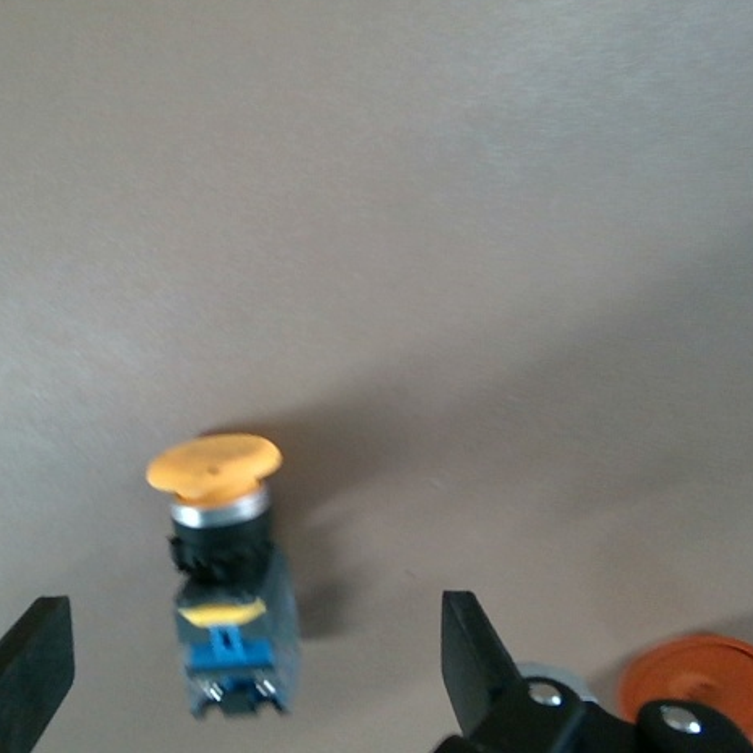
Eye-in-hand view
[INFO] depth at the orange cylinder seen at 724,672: 7.2 inches
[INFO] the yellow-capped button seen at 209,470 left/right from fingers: Left: 0.6 inches
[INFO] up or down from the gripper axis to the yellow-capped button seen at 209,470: Up
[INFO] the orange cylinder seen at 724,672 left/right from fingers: Right: 5.3 inches
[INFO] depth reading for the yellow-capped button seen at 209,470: 7.1 inches
